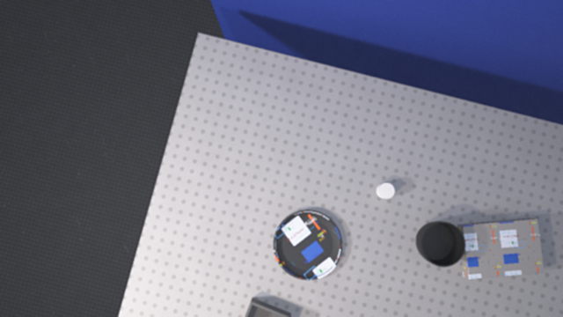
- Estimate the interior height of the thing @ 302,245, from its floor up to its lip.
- 0.01 m
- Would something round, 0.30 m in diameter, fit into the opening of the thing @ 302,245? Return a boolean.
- false
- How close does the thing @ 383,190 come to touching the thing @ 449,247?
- 0.09 m
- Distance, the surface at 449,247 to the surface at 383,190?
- 0.19 m
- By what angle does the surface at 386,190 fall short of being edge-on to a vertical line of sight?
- 90°
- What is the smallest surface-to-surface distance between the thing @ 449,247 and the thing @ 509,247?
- 0.01 m
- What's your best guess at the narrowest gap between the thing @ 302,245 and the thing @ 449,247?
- 0.16 m
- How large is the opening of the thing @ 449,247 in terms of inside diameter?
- 0.09 m
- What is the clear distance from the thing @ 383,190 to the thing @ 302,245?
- 0.12 m
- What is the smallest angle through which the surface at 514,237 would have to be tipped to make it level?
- 0°
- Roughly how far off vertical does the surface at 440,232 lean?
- 90°
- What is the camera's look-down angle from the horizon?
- 86°
